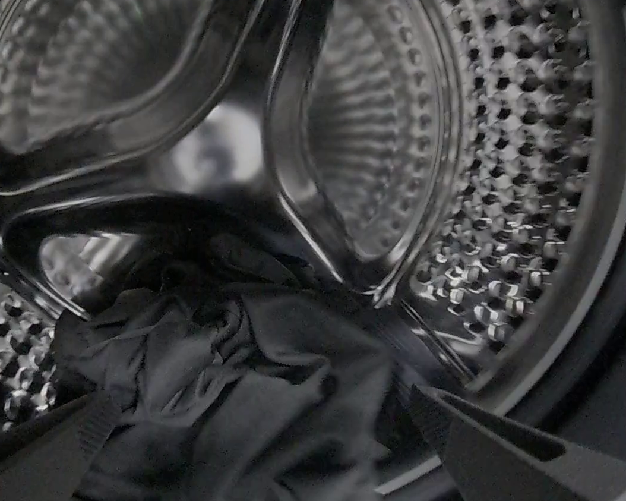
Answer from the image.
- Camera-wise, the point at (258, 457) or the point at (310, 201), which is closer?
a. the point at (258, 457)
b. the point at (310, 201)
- a
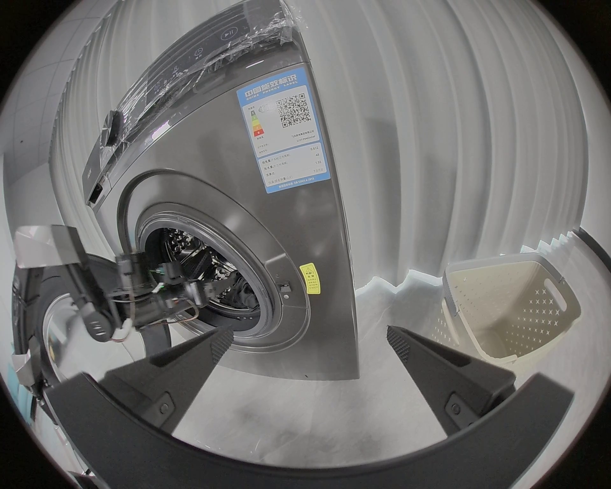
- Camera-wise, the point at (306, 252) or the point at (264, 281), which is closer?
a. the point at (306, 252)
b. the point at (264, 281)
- a
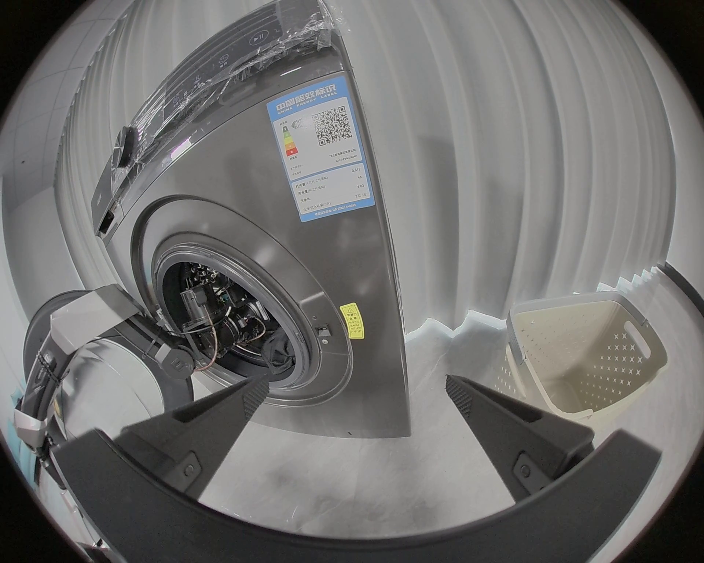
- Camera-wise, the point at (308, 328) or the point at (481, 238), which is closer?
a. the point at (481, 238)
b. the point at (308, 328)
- b
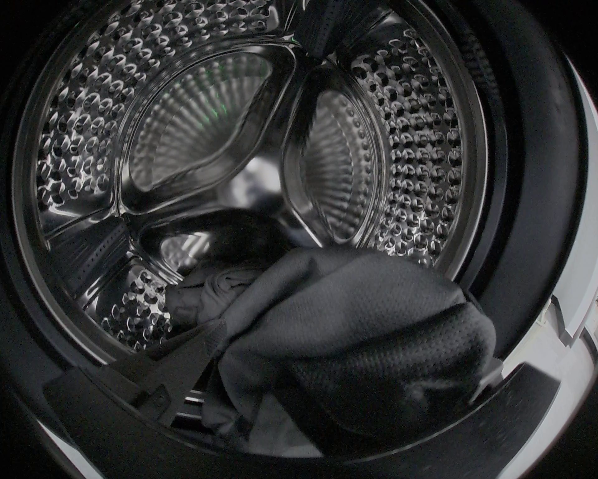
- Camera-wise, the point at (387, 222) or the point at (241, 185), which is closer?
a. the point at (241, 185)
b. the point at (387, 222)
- a
